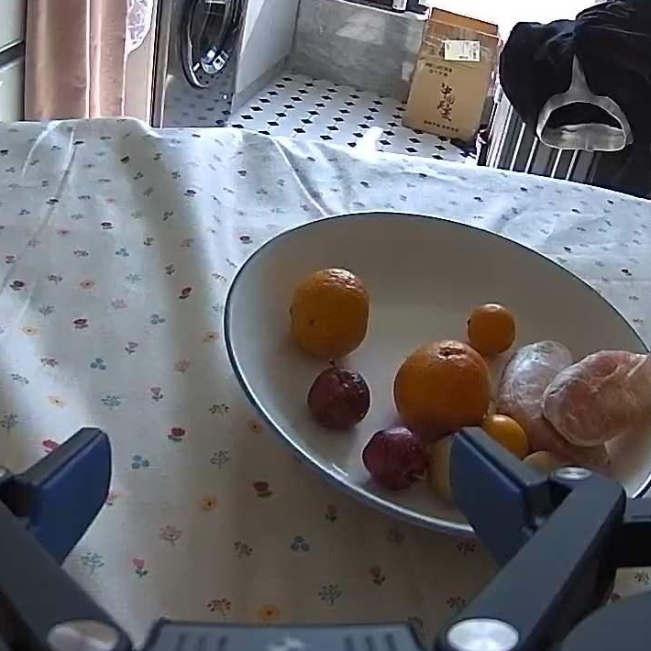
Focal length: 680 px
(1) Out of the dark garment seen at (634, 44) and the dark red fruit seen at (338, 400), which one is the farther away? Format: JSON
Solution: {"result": "dark garment"}
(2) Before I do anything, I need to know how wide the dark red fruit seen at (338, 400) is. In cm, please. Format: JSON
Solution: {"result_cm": 2.6}
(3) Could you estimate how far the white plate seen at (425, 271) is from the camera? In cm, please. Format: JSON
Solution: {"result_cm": 36.2}
